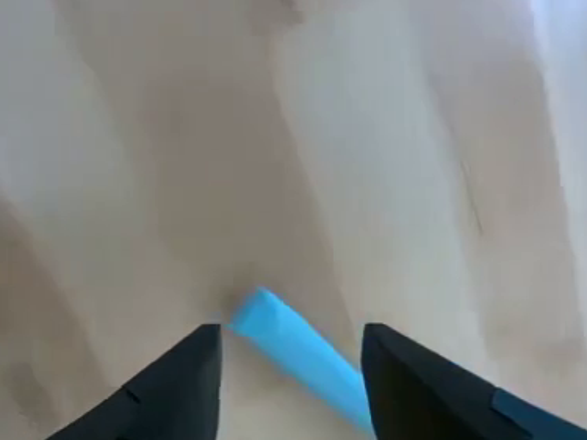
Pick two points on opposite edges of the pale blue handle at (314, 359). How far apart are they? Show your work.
Physical size ≈ 1.5 cm
Edge pixels: (299, 380), (328, 343)
Size in the image = √((328 − 299)² + (380 − 343)²) = 47 px
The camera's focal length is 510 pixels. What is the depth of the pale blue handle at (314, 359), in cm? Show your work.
Depth = focal length × physical size ÷ size in the image = 510 × 1.5 ÷ 47 = 16.3 cm
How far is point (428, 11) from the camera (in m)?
0.150
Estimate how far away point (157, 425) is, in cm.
6.3
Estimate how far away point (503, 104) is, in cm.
16.4
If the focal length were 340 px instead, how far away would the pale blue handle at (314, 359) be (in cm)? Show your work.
Depth = focal length × physical size ÷ size in the image = 340 × 1.5 ÷ 47 = 10.9 cm
